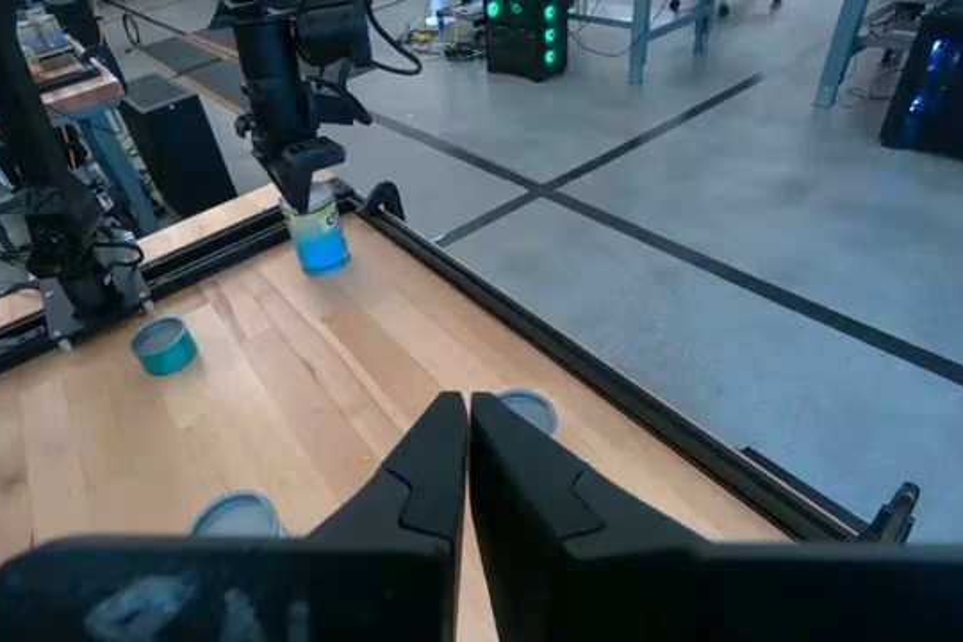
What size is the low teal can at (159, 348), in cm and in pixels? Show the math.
True span ≈ 6.0 cm
Edges: (138, 359), (189, 334)
Span in the image = √((189 - 138)² + (359 - 334)²) = 57 px
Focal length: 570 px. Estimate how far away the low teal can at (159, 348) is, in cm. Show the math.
Distance from the camera = focal length · true span / span in the image = 570 · 6.0 / 57 = 60.0 cm
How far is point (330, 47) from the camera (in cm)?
55.6
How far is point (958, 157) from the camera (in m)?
2.224
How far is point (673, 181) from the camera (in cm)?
244.1
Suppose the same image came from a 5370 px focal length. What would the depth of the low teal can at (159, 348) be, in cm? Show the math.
Distance from the camera = focal length · true span / span in the image = 5370 · 6.0 / 57 = 565.3 cm
